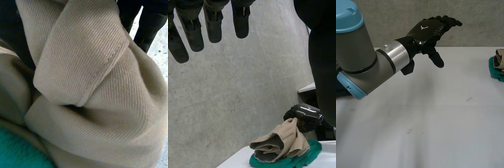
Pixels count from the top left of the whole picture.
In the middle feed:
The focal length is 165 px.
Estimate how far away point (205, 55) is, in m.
0.822
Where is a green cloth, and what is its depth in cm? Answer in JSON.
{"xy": [288, 162], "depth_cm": 49.6}
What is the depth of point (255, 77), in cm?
113.9
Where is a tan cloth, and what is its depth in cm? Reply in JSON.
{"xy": [281, 145], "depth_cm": 53.4}
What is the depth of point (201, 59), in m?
0.795
